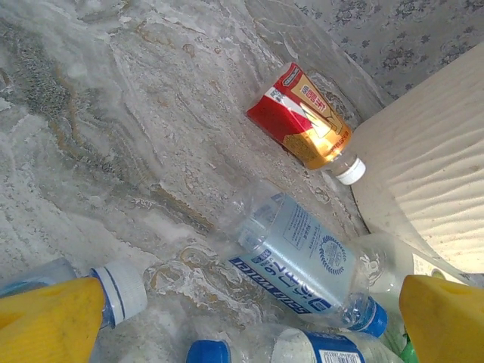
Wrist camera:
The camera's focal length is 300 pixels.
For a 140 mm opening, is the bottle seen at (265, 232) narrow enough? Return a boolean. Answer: true
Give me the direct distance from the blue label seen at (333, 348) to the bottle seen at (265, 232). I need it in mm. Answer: 90 mm
